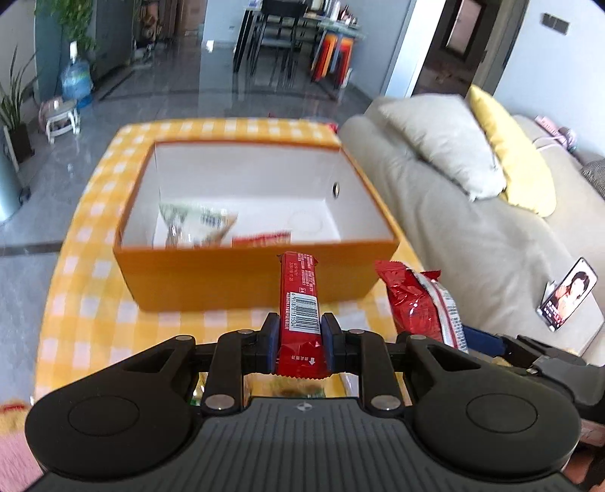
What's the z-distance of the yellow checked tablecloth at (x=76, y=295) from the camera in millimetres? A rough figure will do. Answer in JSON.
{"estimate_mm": 268}
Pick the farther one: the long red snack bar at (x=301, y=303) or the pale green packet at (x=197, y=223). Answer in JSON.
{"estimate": "pale green packet"}
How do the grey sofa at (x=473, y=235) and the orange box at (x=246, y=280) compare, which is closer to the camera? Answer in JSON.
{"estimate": "orange box"}
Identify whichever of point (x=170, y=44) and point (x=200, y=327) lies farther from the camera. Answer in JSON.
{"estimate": "point (x=170, y=44)"}
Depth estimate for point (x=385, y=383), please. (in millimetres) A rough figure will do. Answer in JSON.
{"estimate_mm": 68}
